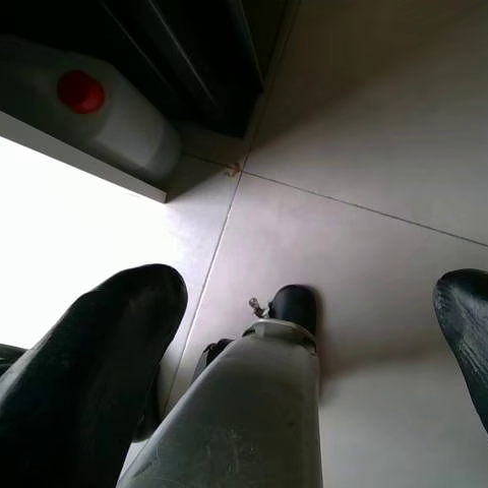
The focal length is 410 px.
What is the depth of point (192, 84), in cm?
49.9
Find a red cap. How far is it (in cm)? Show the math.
Position in the image: (73, 102)
Edge pixels: (69, 108), (92, 77)
Span in the image = sqrt((92 - 69)**2 + (108 - 77)**2) = 39 px
Physical span ~ 4.2 cm
Depth = focal length * physical span / span in the image = 410 * 4.2 / 39 = 44.2 cm
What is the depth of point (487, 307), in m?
0.079
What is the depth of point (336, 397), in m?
0.608
